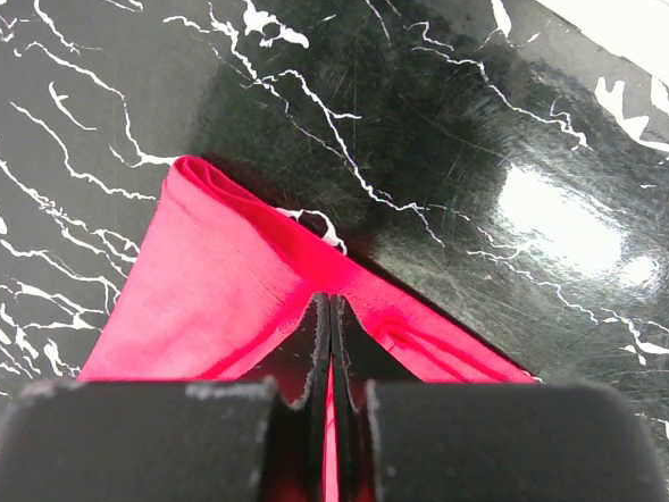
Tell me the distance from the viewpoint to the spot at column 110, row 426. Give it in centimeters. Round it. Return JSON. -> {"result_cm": 3}
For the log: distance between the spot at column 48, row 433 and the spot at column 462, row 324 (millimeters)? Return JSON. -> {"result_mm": 165}
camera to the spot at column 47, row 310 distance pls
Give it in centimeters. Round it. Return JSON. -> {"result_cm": 24}
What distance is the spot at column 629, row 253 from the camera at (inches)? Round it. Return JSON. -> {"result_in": 6}
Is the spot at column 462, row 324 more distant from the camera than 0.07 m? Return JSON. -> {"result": true}
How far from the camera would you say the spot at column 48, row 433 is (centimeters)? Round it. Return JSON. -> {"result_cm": 3}
